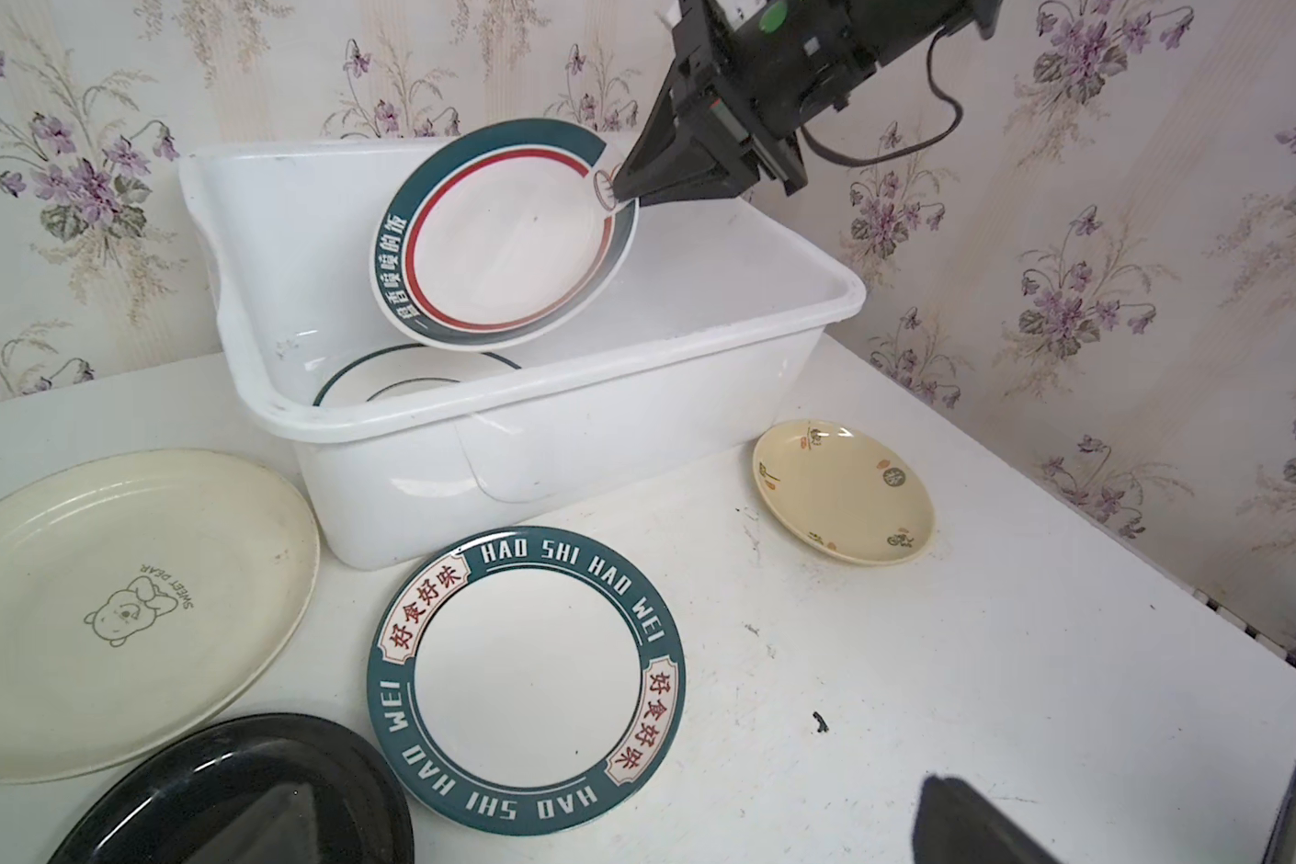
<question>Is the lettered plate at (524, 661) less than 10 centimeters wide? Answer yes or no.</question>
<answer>no</answer>
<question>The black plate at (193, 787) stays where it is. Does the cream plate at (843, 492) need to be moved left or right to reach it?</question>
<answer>left</answer>
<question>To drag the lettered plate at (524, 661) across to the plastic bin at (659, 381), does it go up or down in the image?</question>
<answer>up</answer>
